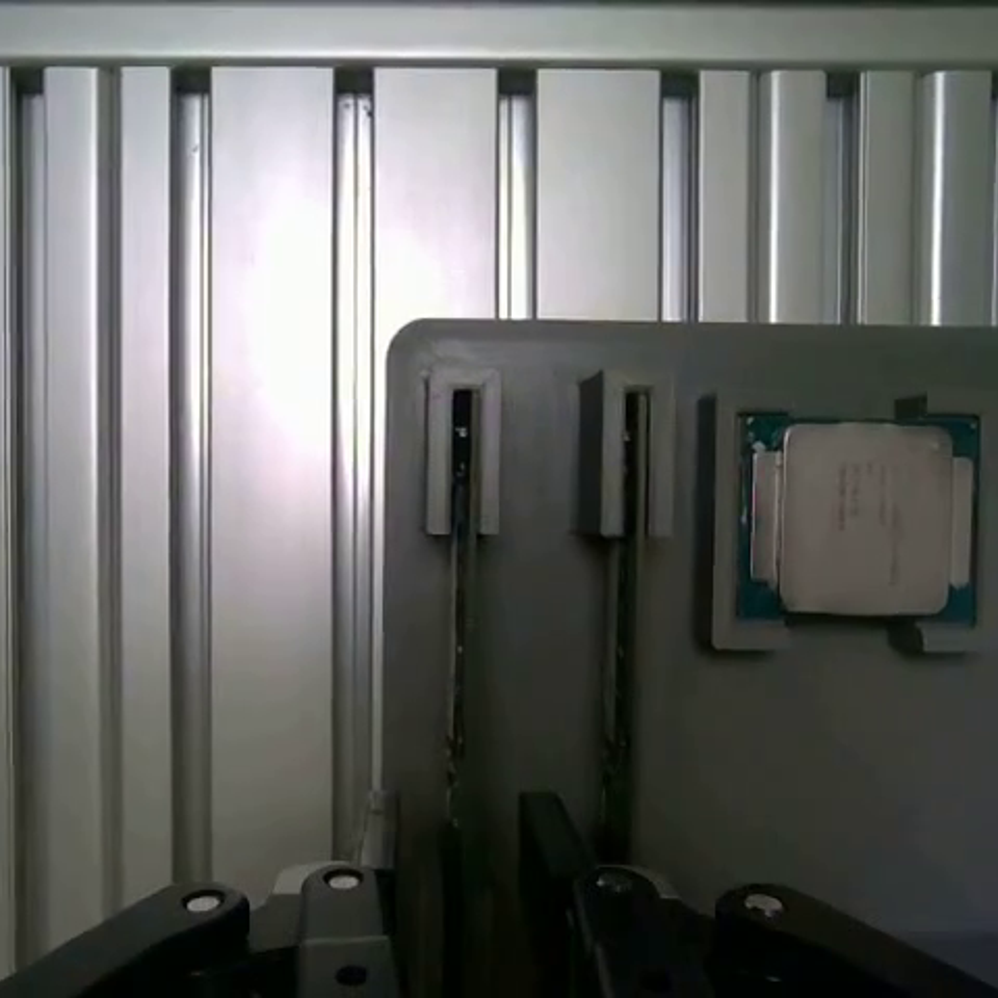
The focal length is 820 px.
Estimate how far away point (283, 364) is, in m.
0.20
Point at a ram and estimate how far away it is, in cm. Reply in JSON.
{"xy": [460, 626], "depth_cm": 19.1}
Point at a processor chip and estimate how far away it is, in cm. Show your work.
Position in the image: (857, 522)
Opposite edges: (862, 614), (868, 423)
Span in the image = sqrt((868 - 862)**2 + (614 - 423)**2) = 191 px
Physical span ~ 4.2 cm
Distance from the camera = focal length * physical span / span in the image = 820 * 4.2 / 191 = 18.0 cm
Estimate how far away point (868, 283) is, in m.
0.20
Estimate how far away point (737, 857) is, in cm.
19.3
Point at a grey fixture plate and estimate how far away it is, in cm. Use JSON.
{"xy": [816, 772], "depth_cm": 19.3}
